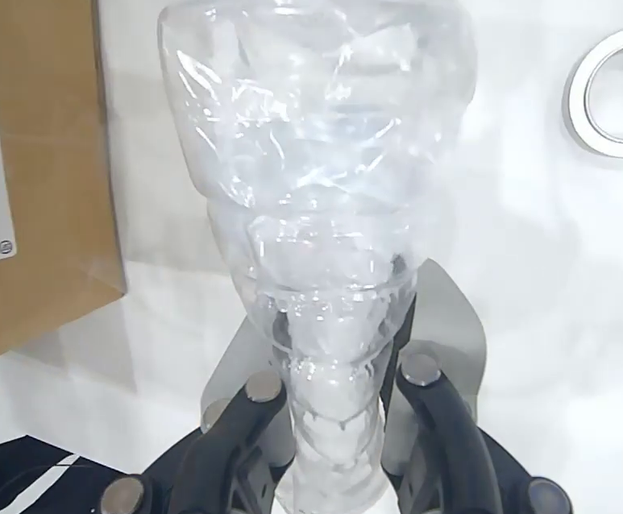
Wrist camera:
- camera depth of pixel (446, 261): 20.5 centimeters
- depth of pixel (508, 157): 17.8 centimeters
- pixel (622, 302) camera depth: 17.5 centimeters
- pixel (106, 511) ↔ pixel (622, 302) distance: 21.7 centimeters
